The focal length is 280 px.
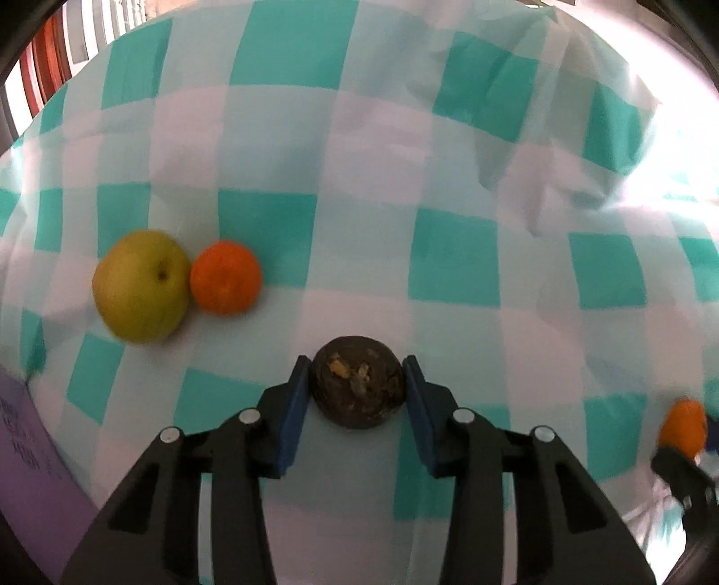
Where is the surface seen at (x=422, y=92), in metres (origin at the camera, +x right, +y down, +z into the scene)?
(0.029, -0.094, 0.100)

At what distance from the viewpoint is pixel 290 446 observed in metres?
0.075

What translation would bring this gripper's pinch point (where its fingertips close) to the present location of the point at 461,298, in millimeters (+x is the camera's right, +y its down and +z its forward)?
(55, -34, 10)

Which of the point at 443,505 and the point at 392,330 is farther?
the point at 392,330

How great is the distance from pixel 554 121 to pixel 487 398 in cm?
14.6

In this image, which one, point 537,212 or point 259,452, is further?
point 537,212

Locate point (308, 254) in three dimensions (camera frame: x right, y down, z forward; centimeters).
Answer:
(-2.6, -2.2, 13.9)

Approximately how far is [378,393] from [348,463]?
0.111 ft

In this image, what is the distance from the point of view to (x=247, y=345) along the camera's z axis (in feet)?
0.418

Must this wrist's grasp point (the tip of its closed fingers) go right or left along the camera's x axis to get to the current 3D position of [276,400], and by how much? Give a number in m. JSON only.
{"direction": "left", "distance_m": 0.028}

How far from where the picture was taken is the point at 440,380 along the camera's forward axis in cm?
12.0

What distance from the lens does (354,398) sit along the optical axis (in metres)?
0.101

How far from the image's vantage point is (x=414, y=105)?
104mm

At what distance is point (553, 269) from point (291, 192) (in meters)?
0.154

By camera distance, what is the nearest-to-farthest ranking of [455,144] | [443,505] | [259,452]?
[259,452], [443,505], [455,144]

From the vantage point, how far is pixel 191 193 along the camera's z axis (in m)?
0.117

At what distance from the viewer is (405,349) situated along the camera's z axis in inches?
5.06

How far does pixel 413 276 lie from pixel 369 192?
0.160 ft

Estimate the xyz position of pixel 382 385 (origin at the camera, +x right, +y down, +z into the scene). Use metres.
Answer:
(0.009, 0.034, 0.103)

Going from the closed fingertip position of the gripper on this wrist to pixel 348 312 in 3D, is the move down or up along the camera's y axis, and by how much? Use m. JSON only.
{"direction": "up", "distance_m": 0.027}

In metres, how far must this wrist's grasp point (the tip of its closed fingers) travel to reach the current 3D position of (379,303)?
0.034

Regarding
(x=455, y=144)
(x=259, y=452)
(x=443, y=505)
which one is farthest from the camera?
(x=455, y=144)

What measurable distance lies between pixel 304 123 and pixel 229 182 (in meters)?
0.045

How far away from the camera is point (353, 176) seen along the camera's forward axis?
4.82 inches

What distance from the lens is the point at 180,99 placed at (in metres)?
0.089

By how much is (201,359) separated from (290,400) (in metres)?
0.066

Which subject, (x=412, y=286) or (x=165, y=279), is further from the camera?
(x=412, y=286)
